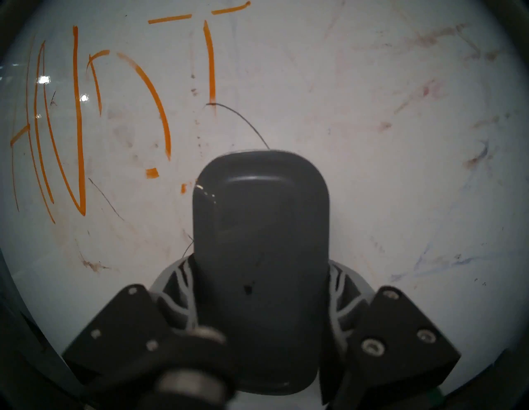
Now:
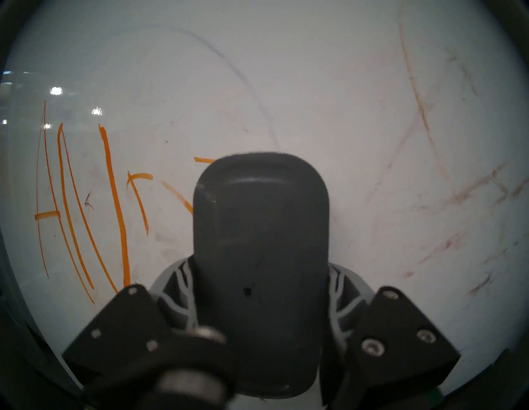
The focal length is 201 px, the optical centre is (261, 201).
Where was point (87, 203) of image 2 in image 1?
[52, 102]
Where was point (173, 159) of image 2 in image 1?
[129, 28]
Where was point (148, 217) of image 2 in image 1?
[102, 94]
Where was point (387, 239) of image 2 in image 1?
[353, 79]
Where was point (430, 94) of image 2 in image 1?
out of view
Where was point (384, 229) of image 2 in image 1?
[348, 67]
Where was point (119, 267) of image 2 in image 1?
[75, 164]
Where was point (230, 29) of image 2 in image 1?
out of view
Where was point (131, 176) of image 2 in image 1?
[91, 58]
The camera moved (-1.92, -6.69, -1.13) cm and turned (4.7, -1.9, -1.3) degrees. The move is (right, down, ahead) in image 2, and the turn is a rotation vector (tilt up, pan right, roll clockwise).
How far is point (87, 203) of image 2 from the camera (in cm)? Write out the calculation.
Same point in image 1: (52, 102)
Lens distortion: too large to triangulate
Estimated depth ~ 12.9 cm
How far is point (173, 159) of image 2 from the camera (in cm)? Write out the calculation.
Same point in image 1: (129, 28)
Lens distortion: too large to triangulate
Estimated depth ~ 11.0 cm
